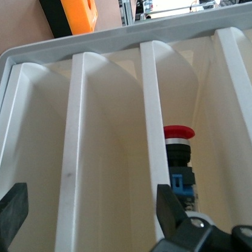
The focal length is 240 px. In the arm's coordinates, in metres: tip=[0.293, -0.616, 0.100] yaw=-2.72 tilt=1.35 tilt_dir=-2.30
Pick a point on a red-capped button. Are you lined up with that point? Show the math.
Red-capped button: at (177, 155)
Where the gripper would land if lowered straight down: (91, 198)
Gap right in the picture ~ 0.054 m
Gap up in the picture ~ 0.033 m
Picture right, in the arm's axes = (cos(yaw), sin(yaw)) = (cos(-2.72), sin(-2.72)) = (-0.912, -0.409)
Picture up, in the arm's axes = (-sin(yaw), cos(yaw)) = (0.409, -0.912)
Move = gap right * picture right + gap up * picture up = 0.054 * (-0.912, -0.409) + 0.033 * (0.409, -0.912) = (-0.036, -0.052) m
Goal = tip + move = (0.293, -0.616) + (-0.036, -0.052) = (0.257, -0.668) m
Distance to move = sqrt((-0.036)**2 + (-0.052)**2) = 0.063 m
Lined up (within 0.02 m)? 0.063 >= 0.02, so no
